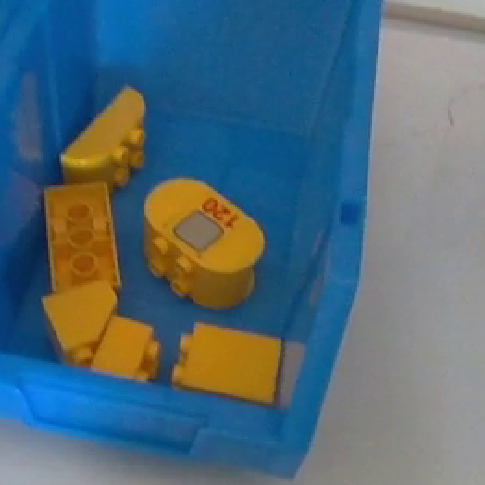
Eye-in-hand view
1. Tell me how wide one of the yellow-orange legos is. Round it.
6 cm
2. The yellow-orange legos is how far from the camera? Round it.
Somewhere near 35 cm.
